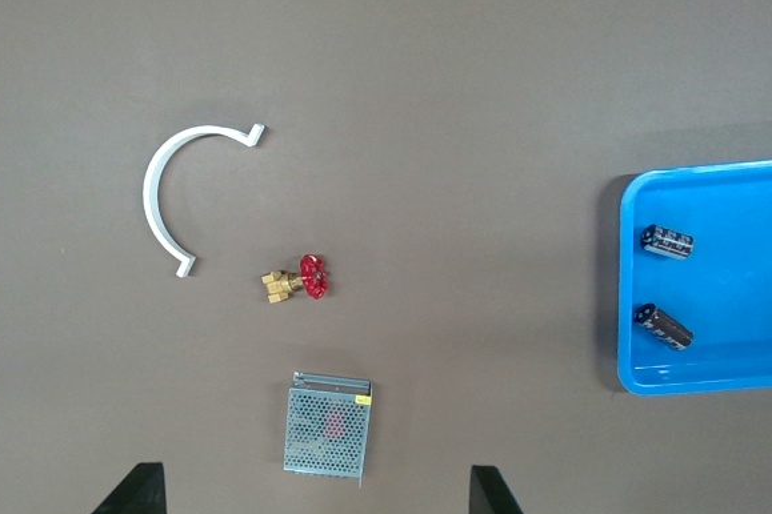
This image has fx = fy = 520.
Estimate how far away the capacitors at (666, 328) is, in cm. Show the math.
Real size ≈ 7.1 cm
Endpoints: (638, 309), (689, 344)
Apparent size = sqrt((689 - 638)^2 + (344 - 309)^2) = 62 px
Distance = focal length * real size / apparent size = 520 * 7.1 / 62 = 59.5 cm
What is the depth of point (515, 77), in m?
0.575
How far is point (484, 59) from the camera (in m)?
0.572
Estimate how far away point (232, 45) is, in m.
0.576
